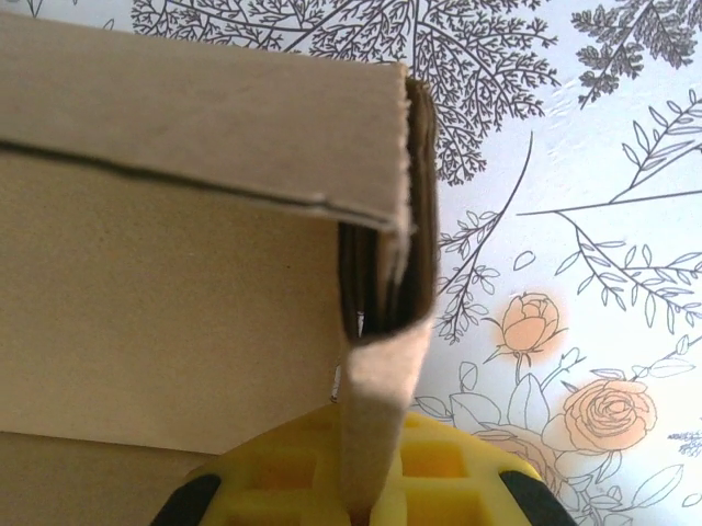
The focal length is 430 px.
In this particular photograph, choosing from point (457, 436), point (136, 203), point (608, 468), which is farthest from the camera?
point (608, 468)

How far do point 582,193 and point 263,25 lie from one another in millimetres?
99

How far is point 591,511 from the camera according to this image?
141mm

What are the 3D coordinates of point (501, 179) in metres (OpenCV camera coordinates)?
(0.041, -0.023, 0.118)

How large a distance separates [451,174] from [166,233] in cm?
7.8

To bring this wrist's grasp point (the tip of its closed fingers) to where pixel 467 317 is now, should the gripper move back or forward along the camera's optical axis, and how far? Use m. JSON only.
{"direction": "forward", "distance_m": 0.037}

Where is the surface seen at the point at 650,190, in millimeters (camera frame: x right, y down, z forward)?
(79, -19, 113)

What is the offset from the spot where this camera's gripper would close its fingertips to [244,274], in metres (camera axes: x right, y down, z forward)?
(-0.031, -0.032, 0.022)

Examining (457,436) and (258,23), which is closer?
(457,436)

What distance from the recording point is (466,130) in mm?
116

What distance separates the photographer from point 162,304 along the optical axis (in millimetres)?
119

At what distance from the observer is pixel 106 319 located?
122mm

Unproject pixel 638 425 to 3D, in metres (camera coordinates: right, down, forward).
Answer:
(0.088, 0.051, 0.131)

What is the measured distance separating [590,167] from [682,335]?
0.186 feet

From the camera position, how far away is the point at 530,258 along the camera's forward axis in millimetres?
123

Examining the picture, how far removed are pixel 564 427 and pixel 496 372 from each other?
0.095ft

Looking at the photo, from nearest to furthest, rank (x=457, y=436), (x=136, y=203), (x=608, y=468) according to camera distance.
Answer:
(x=457, y=436)
(x=136, y=203)
(x=608, y=468)

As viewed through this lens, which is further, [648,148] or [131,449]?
[131,449]

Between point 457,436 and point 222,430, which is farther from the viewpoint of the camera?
point 222,430

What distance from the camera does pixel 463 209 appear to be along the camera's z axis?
0.12 metres

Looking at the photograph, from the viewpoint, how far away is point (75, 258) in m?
0.11

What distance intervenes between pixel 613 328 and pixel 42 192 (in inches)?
6.22

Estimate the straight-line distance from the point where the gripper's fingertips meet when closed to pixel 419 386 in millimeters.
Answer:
50

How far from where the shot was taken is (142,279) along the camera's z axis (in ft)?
0.38

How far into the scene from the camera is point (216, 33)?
12.0cm

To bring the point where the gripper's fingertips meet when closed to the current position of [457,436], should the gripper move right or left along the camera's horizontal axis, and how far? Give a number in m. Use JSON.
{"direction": "right", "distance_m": 0.017}
